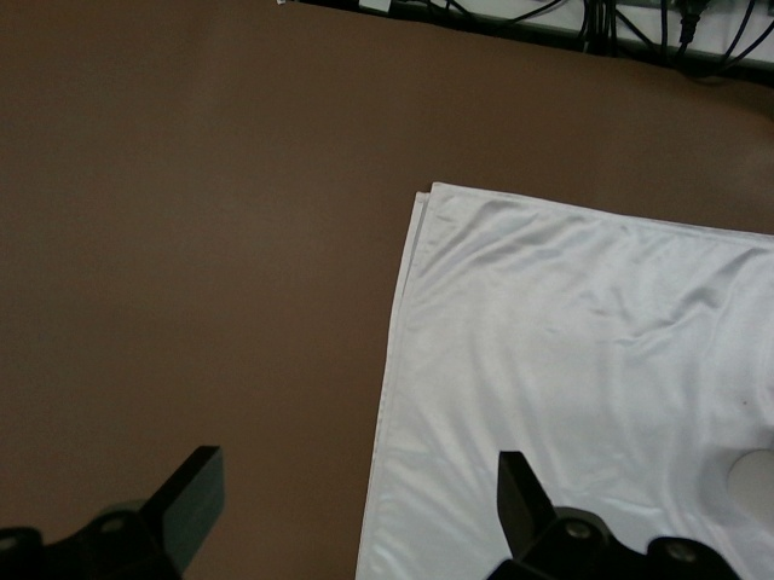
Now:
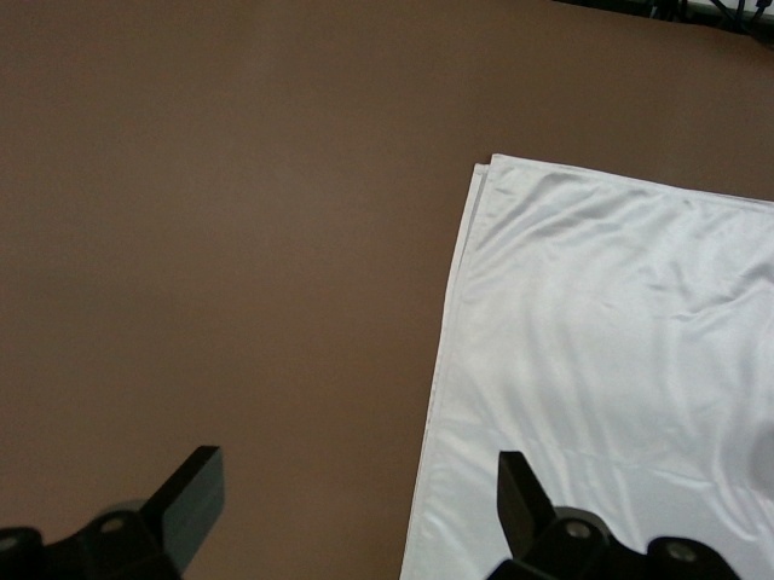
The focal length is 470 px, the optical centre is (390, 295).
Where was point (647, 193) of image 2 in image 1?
[585, 220]
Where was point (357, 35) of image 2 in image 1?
[299, 69]
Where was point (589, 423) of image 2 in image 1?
[537, 450]
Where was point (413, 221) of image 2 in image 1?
[356, 249]
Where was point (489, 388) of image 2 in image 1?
[435, 416]
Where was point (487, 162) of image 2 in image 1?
[428, 190]
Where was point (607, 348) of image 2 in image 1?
[552, 374]
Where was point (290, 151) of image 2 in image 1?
[235, 181]
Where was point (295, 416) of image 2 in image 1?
[240, 447]
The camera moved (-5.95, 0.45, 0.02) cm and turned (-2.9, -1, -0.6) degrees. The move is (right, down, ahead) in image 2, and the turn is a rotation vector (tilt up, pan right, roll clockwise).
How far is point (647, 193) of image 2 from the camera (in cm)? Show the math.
Same point in image 1: (585, 220)
Lens distortion: small
With the camera's turn undone = (585, 220) rotated by (2.9, 1, 0.6) degrees = (597, 197)
Parallax in x = 597 − 647 = -50 px
Pixels from centre = 597 − 390 = 207 px
Depth = (focal length × move right − pixels from centre × move ahead) / parallax = (470 × (-5.95) − 207 × 0.02) / (-50) = (-2796.5 − 4.14) / (-50) = -2800.64 / (-50) = 56.0 cm
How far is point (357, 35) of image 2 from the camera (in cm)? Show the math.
Same point in image 1: (299, 69)
Lens distortion: small
With the camera's turn undone = (299, 69) rotated by (2.9, 1, 0.6) degrees = (308, 39)
Parallax in x = 308 − 357 = -49 px
Pixels from centre = 308 − 390 = -82 px
Depth = (focal length × move right − pixels from centre × move ahead) / parallax = (470 × (-5.95) − (-82) × 0.02) / (-49) = (-2796.5 − (-1.64)) / (-49) = -2794.86 / (-49) = 57.0 cm
